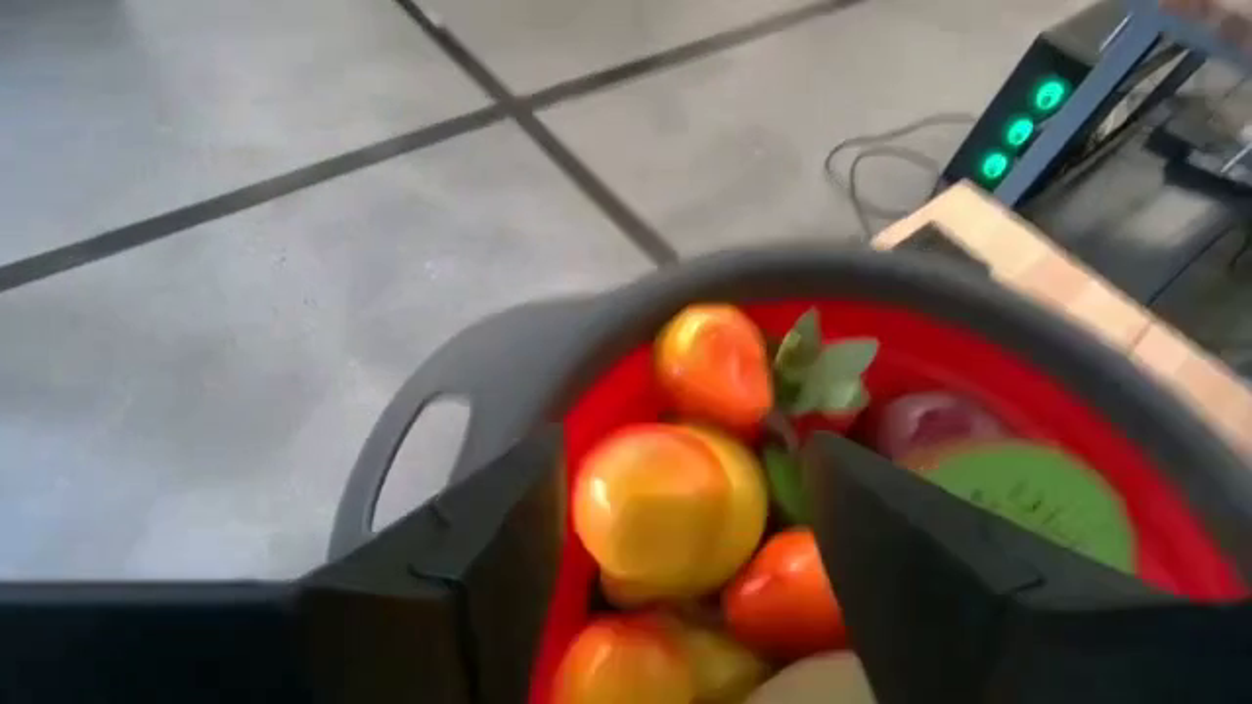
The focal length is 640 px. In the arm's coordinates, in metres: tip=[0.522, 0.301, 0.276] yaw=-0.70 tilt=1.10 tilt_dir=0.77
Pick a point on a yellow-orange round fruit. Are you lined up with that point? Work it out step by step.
Yellow-orange round fruit: pixel (623, 663)
Where the gripper would land if it went straight down: (640, 568)
Gap right in the image ≈ -0.002 m
Gap up in the image ≈ -0.019 m
Image right, in the arm's axes = (cos(yaw), sin(yaw)) = (cos(-0.70), sin(-0.70)) = (0.765, -0.644)
Image up, in the arm's axes = (-sin(yaw), cos(yaw)) = (0.644, 0.765)
Move = gap right × image right + gap up × image up = -0.002 × (0.765, -0.644) + (-0.019) × (0.644, 0.765) = (-0.014, -0.013) m
Goal = tip + move = (0.522, 0.301) + (-0.014, -0.013) = (0.508, 0.288) m
Length of the move = √((-0.014)² + (-0.013)²) = 0.019 m
Lined up (within 0.02 m)? 0.019 < 0.02, so yes
